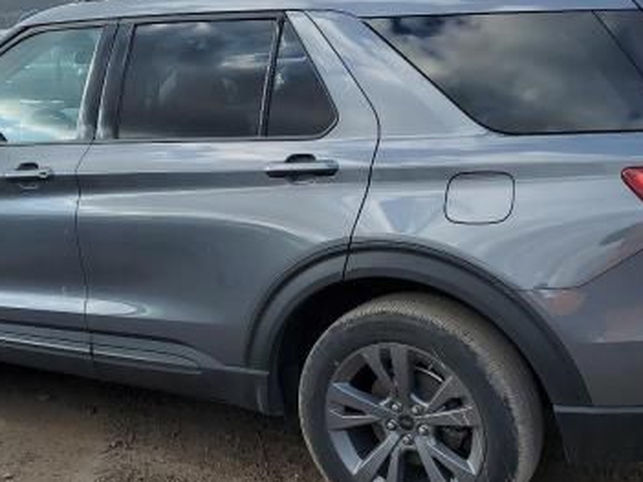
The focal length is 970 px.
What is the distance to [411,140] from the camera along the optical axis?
3.00 meters

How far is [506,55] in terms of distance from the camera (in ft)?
9.76

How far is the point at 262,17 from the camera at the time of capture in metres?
3.40

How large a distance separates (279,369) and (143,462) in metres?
0.86

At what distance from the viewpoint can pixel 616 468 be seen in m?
3.65

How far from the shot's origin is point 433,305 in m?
3.02

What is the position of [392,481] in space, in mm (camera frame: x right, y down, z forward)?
(235, 790, 3176)

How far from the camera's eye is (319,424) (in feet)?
10.7

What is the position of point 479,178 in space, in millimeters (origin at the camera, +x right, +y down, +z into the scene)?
(461, -181, 2871)

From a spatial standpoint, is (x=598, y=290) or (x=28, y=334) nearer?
(x=598, y=290)

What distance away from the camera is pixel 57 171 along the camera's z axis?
3691 millimetres

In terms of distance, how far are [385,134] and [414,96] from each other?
15 cm

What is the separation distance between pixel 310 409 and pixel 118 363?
865 millimetres

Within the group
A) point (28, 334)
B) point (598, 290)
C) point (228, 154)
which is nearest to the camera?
point (598, 290)

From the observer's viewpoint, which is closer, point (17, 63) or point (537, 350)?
point (537, 350)

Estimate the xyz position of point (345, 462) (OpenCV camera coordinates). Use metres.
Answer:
(0.08, 0.75, 3.25)

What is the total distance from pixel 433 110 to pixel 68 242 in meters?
1.53

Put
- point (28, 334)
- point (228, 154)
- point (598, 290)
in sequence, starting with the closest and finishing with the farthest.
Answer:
point (598, 290) < point (228, 154) < point (28, 334)

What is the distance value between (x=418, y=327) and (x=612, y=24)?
1051mm

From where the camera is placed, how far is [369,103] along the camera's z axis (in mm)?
3119

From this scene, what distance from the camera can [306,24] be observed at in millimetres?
3296

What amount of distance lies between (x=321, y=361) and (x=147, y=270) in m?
0.77

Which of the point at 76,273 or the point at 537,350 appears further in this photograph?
the point at 76,273
